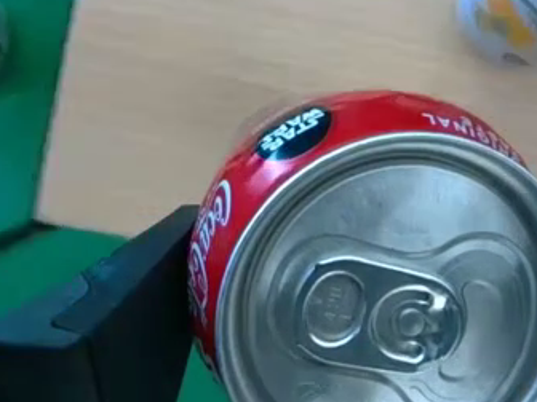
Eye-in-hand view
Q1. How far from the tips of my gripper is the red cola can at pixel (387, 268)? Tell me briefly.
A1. Roughly 3.6cm.

